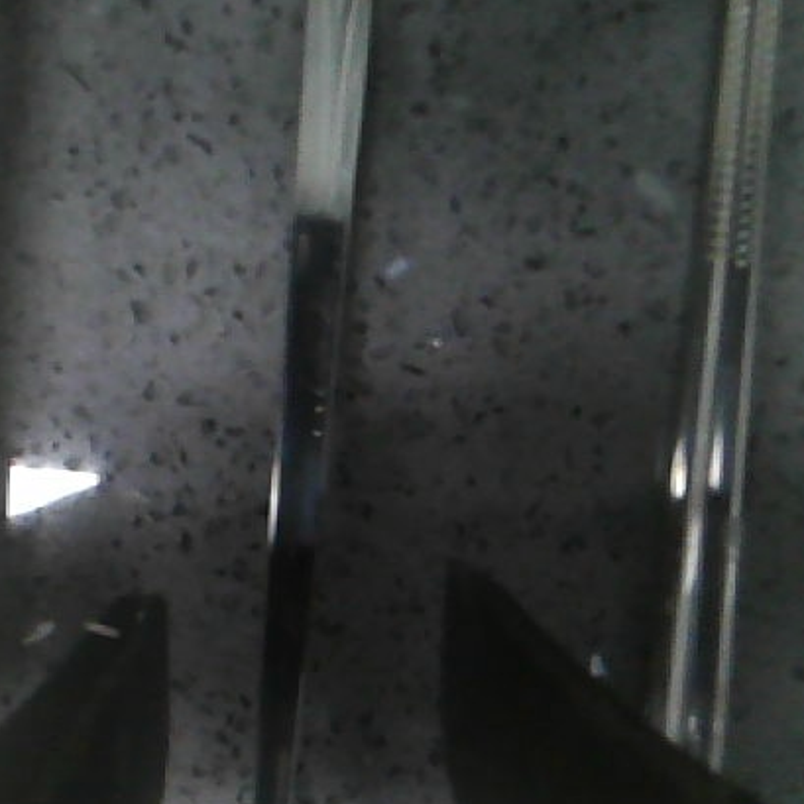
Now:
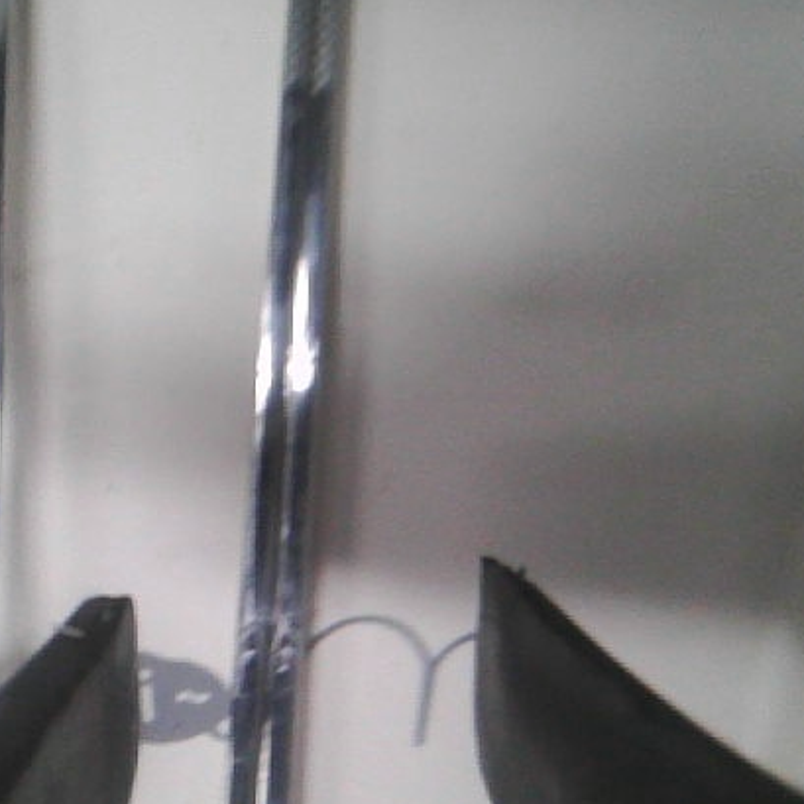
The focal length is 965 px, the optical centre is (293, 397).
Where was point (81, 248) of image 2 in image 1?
out of view
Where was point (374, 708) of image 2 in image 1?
out of view
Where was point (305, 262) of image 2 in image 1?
out of view
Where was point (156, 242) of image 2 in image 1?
out of view
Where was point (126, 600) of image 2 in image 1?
on the gripper
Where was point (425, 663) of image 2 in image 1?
out of view
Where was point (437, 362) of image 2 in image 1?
out of view
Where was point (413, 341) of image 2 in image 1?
out of view
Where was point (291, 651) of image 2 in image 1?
out of view
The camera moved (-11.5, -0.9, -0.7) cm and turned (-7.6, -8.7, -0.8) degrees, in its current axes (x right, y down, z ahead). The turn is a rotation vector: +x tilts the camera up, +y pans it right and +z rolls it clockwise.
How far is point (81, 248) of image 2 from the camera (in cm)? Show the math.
Same point in image 1: out of view, so can't triangulate
Estimated depth ≈ 15.7 cm
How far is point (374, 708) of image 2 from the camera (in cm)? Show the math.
Same point in image 1: out of view, so can't triangulate
Estimated depth ≈ 17.3 cm
